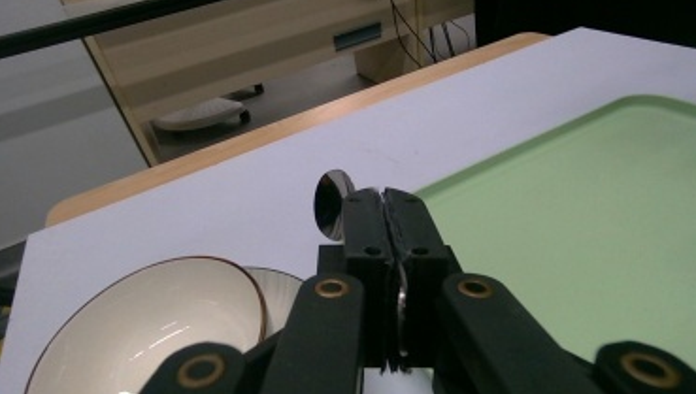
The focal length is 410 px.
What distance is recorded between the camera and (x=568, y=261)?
0.939 ft

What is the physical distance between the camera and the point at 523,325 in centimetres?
6.3

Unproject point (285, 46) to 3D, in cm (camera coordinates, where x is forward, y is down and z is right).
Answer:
(150.7, -55.7, -23.1)

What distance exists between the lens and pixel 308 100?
6.672 feet

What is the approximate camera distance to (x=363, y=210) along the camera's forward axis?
10.7 centimetres

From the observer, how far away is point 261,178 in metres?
0.433

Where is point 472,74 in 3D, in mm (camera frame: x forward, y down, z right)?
(564, -168, 170)

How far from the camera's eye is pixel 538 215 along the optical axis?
0.325m

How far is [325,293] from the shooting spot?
73 millimetres

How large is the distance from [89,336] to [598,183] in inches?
15.08

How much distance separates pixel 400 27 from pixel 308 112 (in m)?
1.182

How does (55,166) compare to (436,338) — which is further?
(55,166)

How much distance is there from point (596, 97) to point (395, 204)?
1.511 ft

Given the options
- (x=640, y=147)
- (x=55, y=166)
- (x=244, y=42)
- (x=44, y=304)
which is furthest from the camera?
(x=244, y=42)

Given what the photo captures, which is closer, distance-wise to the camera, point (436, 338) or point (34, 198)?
point (436, 338)

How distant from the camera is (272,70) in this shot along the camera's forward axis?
1.539m

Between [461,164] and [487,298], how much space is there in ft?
1.126

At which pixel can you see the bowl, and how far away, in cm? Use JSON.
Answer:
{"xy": [144, 336], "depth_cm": 23.1}
